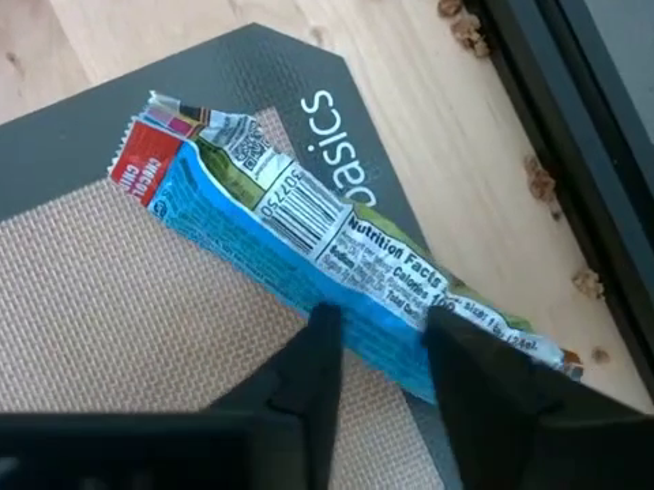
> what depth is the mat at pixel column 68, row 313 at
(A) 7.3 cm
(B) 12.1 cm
(B)
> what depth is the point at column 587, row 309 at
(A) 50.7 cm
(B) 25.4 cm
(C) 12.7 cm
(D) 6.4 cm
(C)
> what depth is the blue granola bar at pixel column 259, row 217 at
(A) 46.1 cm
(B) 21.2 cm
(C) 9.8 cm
(C)
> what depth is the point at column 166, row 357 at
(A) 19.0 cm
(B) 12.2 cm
(B)
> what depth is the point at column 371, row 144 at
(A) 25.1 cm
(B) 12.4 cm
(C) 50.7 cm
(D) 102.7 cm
(B)
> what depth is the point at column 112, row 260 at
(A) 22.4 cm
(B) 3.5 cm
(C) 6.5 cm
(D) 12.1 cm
(D)
